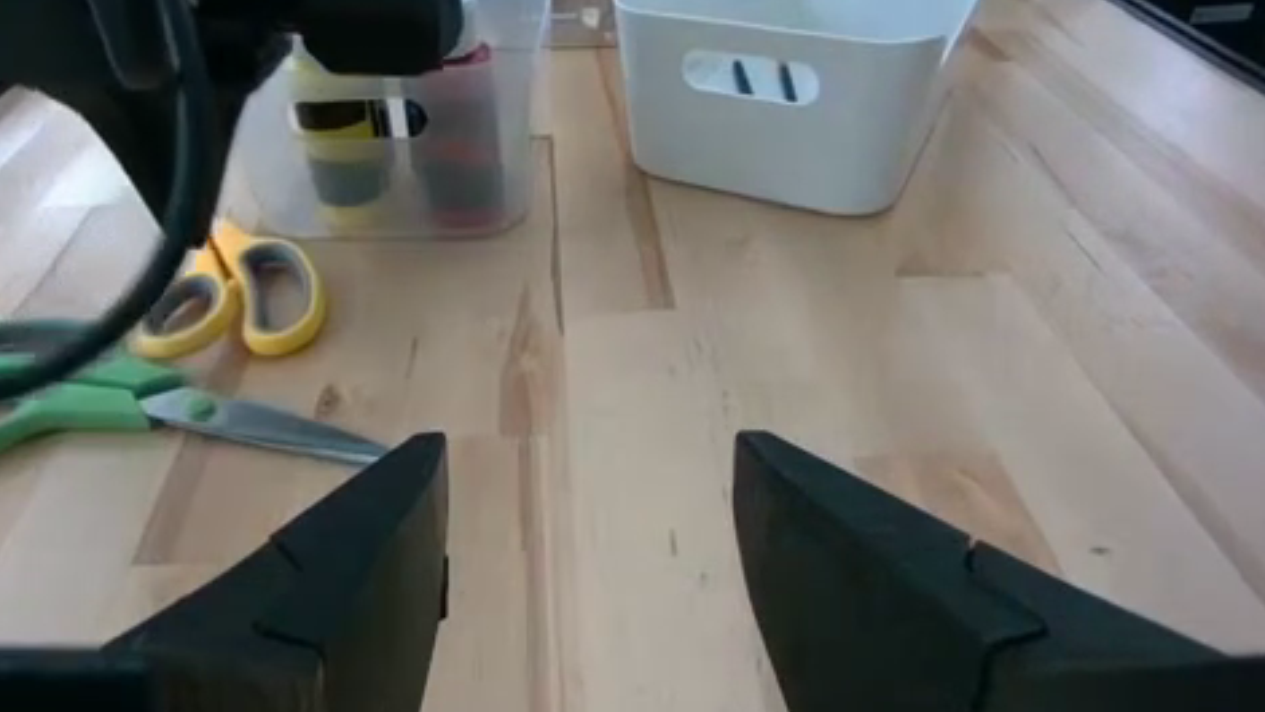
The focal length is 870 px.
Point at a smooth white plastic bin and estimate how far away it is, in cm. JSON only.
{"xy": [850, 49], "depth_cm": 32.4}
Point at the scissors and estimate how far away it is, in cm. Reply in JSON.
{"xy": [122, 396], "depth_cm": 30.5}
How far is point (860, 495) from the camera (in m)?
0.085
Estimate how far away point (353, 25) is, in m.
0.248
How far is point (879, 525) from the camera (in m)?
0.078
